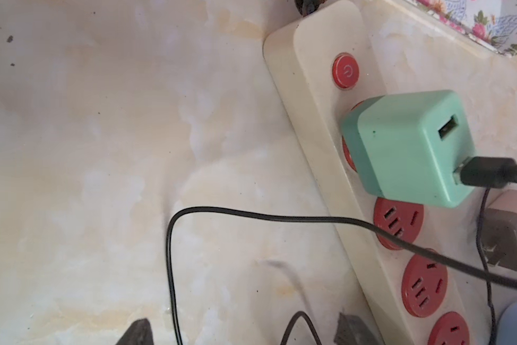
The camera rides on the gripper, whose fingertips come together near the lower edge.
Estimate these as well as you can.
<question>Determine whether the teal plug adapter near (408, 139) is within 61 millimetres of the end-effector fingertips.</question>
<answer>No.</answer>
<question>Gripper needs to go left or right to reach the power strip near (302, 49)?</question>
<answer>Right.</answer>
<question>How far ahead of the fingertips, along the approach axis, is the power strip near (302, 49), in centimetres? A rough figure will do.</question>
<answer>Around 11 centimetres.</answer>
